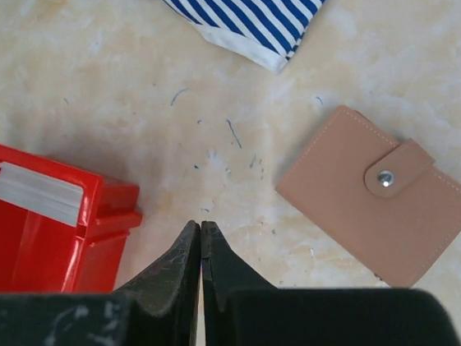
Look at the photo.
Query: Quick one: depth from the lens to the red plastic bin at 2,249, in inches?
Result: 11.7 in.
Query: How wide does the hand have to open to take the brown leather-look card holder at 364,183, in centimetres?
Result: 10.4 cm.
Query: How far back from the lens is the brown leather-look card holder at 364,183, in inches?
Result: 8.9 in.
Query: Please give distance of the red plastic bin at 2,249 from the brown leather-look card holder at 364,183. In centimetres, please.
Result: 28.8 cm.
